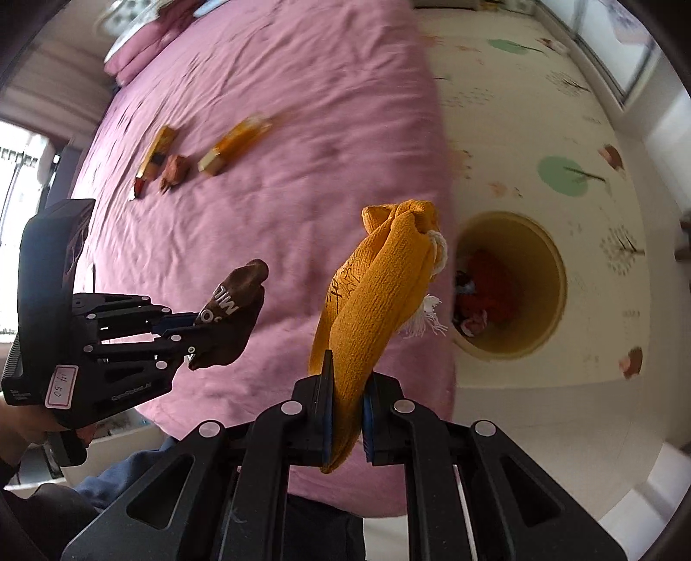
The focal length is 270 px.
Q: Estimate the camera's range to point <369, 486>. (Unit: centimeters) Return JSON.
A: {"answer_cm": 21.7}
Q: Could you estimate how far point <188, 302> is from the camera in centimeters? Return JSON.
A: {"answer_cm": 32.6}
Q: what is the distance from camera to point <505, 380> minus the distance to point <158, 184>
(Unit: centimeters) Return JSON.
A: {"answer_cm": 23.5}
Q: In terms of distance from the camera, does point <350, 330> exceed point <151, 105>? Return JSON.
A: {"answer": false}
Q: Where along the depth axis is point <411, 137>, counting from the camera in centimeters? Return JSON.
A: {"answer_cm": 26.1}
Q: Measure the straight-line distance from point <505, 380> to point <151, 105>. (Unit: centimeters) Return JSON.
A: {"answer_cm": 140.3}
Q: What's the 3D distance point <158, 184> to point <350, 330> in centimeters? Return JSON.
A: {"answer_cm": 54.0}
